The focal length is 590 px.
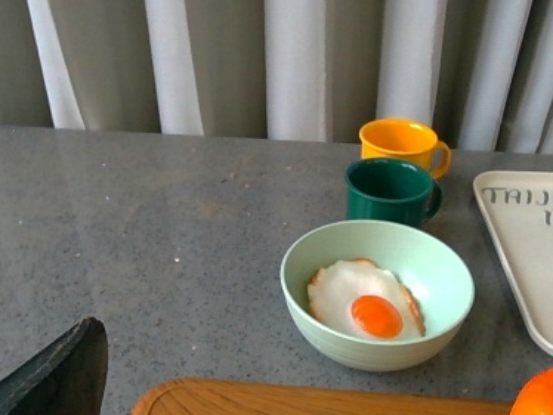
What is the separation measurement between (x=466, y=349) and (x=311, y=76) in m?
0.35

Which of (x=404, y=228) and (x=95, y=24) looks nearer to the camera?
(x=404, y=228)

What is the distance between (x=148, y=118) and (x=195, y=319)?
0.38 m

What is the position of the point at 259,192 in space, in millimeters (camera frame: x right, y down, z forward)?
(-17, -15, 601)

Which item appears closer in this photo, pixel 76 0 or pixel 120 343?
pixel 120 343

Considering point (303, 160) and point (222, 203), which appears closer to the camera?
point (222, 203)

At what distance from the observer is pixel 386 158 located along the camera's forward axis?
0.52m

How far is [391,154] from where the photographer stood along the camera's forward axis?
0.53 metres

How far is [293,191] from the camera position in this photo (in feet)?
1.98

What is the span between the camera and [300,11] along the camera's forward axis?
599 mm

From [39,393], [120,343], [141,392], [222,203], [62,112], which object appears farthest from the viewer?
[62,112]

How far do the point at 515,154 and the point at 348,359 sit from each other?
42.8 cm

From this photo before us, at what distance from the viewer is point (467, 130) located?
2.276ft

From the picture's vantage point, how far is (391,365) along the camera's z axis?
35.8 centimetres

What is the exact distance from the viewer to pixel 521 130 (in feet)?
2.21

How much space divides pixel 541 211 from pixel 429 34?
0.21 metres

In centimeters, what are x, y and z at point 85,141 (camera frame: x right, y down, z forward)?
(-22.7, -7.9, 70.4)

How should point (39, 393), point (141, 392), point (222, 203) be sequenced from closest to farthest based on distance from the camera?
point (39, 393), point (141, 392), point (222, 203)

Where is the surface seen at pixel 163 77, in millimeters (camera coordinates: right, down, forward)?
(-128, -147, 672)

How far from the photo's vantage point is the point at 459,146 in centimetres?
71.2

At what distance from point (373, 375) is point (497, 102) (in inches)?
15.64

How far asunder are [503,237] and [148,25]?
0.42m

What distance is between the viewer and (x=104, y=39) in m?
0.67
